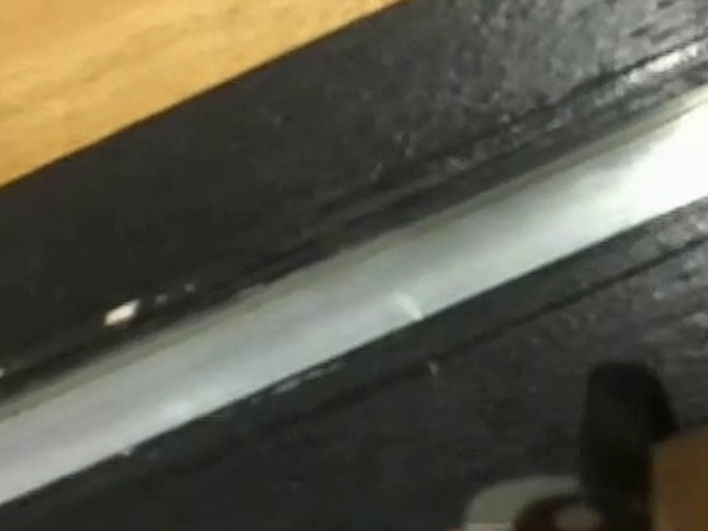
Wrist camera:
The camera sees the surface at x=539, y=224 at a depth of 7 inches.
The surface at x=76, y=241 has a depth from the camera of 8 inches.
Relative to the camera, the surface at x=611, y=44 sits at a depth of 7 inches.
